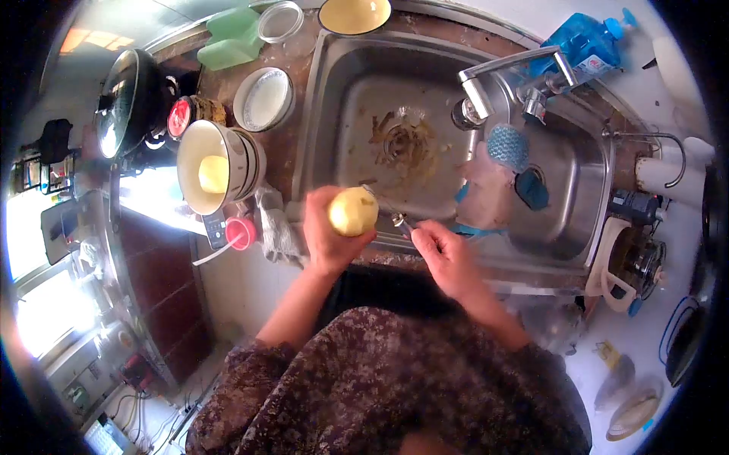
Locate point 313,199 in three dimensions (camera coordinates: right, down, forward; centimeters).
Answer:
(-6.3, -2.0, 28.2)

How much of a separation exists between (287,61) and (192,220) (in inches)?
17.87

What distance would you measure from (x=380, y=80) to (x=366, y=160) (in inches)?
8.37

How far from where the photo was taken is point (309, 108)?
0.400 m

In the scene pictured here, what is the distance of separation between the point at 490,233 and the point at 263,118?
0.480 metres

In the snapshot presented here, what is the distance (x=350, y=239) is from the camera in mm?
300

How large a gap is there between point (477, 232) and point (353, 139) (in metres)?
0.369

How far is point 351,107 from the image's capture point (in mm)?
538

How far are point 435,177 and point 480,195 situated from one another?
15.8 cm

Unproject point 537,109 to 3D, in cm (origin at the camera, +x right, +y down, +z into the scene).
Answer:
(29.7, -18.4, 28.8)

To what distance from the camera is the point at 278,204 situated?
412 millimetres

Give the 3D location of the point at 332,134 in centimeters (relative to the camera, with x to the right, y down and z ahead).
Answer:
(-8.0, -20.6, 55.5)

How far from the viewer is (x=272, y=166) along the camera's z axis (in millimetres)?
431

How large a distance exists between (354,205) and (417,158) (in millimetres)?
370

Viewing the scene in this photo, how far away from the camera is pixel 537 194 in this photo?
0.545 metres

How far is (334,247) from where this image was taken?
297mm

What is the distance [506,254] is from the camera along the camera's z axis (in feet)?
1.398

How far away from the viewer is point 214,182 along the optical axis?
1.064 ft
